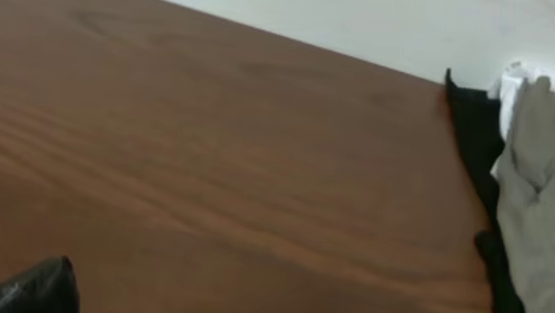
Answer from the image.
Operator: I want to know how far point (502, 25) is from the camera. In cm, please.
Robot: roughly 55.1 centimetres
Operator: For this image, determine the depth of point (89, 246). In cm, please.
Robot: roughly 31.3 centimetres
Operator: Compared with point (333, 194), is point (204, 299) farther from the camera? Yes or no?
Robot: no
Operator: Measure point (524, 260) to point (30, 241), straight line. In cm, please.
Robot: roughly 32.2 centimetres
Operator: I want the one farther from the camera, point (30, 241) or point (524, 260).
Robot: point (524, 260)
